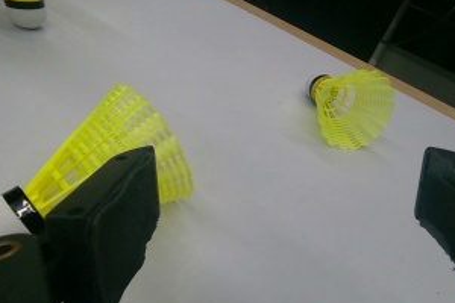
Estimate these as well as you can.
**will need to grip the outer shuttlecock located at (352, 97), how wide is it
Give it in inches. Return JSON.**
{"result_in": 2.4}

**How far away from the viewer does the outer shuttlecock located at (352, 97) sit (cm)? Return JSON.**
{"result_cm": 28.4}

